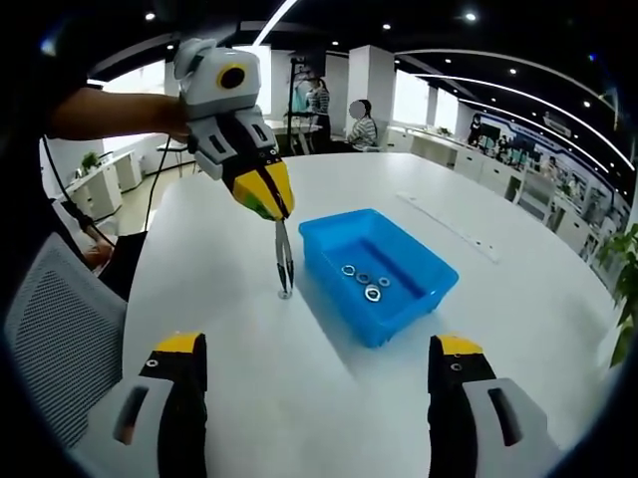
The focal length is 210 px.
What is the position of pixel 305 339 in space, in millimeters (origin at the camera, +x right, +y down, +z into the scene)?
(-14, 94, 191)

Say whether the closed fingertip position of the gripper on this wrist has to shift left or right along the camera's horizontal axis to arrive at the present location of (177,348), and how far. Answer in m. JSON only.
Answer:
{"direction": "left", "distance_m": 0.076}

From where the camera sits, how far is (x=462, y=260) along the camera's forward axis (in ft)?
0.98

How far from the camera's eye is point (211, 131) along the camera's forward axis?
0.501 ft

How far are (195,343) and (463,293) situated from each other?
0.30 metres

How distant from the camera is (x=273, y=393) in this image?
0.468ft

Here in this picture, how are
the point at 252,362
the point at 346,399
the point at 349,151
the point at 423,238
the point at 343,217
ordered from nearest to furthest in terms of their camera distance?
1. the point at 346,399
2. the point at 252,362
3. the point at 343,217
4. the point at 423,238
5. the point at 349,151

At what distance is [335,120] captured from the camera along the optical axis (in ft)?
12.82

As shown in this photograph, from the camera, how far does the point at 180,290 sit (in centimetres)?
22.5

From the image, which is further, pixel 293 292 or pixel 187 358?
pixel 293 292

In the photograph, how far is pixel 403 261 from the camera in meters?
0.26

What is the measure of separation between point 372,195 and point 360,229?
0.20 meters

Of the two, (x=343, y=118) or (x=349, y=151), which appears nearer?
(x=349, y=151)

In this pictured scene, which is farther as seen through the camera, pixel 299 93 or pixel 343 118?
pixel 343 118

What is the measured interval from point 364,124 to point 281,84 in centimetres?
251.6

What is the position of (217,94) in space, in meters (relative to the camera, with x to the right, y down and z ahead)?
(-0.090, -0.132, 0.135)

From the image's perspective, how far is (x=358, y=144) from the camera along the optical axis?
7.078 ft

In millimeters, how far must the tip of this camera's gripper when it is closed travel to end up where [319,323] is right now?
85

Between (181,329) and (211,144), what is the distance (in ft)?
0.63

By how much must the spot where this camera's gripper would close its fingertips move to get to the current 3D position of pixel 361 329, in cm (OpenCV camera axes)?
(3.5, 1.9, 5.9)

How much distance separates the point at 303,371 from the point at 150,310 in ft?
0.67

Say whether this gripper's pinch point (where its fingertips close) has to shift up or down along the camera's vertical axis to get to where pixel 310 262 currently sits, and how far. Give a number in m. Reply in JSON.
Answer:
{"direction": "up", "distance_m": 0.038}

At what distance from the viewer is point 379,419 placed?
123mm

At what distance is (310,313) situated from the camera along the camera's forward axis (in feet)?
0.71

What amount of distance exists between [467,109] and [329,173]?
6842 millimetres

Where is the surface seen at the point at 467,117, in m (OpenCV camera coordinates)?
(4.401, -3.789, 4.295)

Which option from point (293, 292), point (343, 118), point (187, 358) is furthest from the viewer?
point (343, 118)
